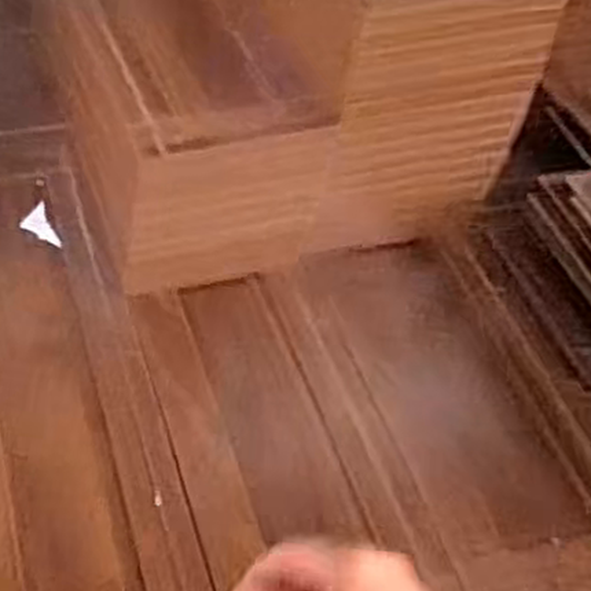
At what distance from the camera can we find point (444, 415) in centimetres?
78.1

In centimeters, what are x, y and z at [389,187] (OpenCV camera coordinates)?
(7.8, -9.2, 82.6)

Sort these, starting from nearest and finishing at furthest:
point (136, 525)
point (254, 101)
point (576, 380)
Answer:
point (136, 525) < point (254, 101) < point (576, 380)

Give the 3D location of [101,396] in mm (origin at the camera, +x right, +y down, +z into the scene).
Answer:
(-152, 79, 723)

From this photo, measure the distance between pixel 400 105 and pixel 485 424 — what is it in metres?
0.262

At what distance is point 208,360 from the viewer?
776mm

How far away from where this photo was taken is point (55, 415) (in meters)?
0.704

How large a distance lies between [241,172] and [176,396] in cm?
18.7

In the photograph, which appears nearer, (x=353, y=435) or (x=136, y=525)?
(x=136, y=525)

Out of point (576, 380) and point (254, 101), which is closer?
point (254, 101)

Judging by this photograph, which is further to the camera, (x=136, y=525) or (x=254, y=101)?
(x=254, y=101)

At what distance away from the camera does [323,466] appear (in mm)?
730

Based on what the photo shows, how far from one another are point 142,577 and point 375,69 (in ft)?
1.327

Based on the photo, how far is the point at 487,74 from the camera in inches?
30.00

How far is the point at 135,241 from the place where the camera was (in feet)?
2.460

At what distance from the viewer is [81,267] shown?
80.4cm

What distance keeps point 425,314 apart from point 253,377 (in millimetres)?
164

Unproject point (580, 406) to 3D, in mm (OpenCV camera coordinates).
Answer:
(221, 87, 786)

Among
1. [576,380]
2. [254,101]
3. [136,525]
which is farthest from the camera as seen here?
[576,380]

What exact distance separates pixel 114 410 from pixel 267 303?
0.173 metres

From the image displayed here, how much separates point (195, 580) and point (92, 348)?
0.705ft

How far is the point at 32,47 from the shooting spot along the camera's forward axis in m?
1.038

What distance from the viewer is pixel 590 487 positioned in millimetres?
743
